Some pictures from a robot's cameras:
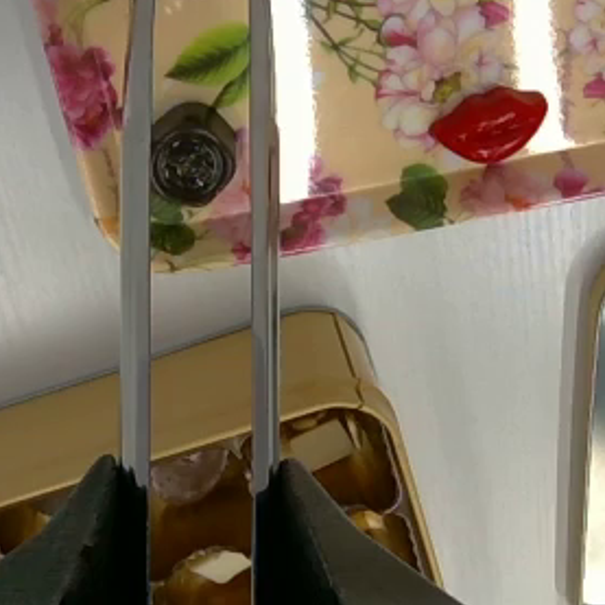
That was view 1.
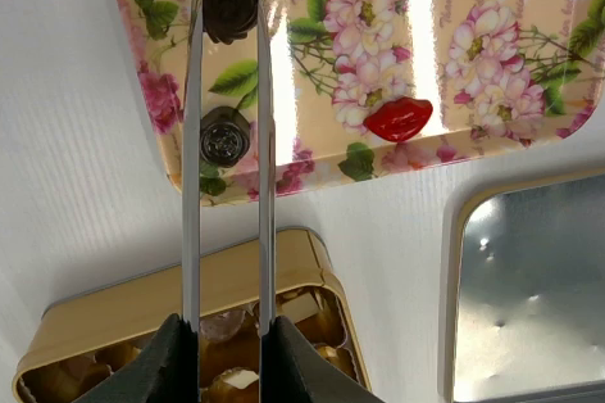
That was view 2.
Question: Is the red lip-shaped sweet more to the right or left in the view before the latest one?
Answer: right

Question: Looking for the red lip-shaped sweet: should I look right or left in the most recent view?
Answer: right

